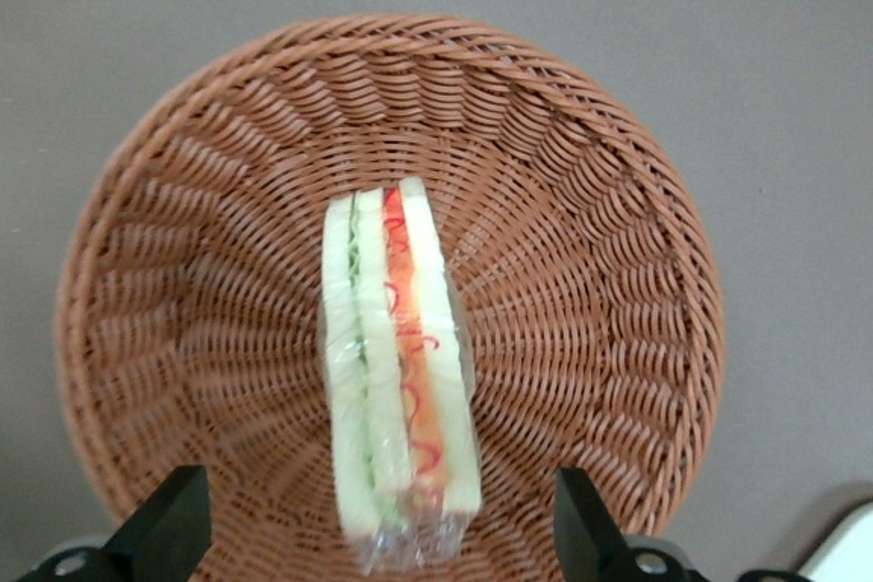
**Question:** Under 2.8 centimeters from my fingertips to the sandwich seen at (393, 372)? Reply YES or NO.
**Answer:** NO.

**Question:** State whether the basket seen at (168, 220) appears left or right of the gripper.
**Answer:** left

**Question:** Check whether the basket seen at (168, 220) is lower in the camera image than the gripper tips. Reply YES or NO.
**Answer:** NO.

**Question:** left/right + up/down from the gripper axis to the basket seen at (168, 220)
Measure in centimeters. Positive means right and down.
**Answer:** (-10.8, -6.5)

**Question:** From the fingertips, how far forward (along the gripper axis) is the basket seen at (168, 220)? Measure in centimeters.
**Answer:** 12.0

